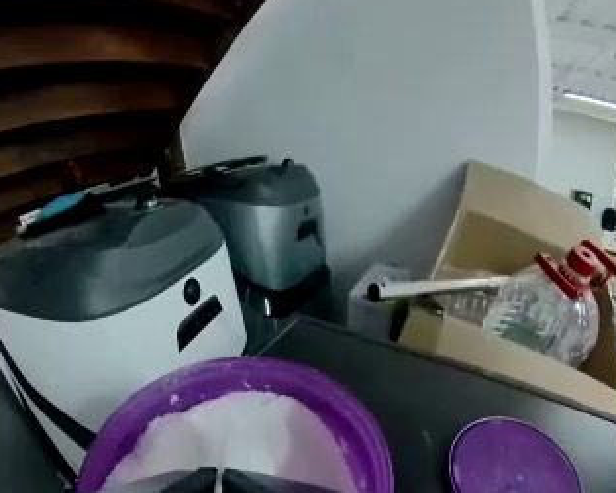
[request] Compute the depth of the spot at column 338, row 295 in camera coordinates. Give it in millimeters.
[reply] 1529 millimeters
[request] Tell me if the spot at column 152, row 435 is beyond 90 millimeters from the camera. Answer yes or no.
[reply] Yes
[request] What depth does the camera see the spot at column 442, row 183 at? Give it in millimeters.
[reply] 1224 millimeters
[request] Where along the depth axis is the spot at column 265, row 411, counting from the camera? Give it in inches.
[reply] 7.1 inches
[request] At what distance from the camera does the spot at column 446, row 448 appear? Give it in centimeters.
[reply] 28.5 centimeters
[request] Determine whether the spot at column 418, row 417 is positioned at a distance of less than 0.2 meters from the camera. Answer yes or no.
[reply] No
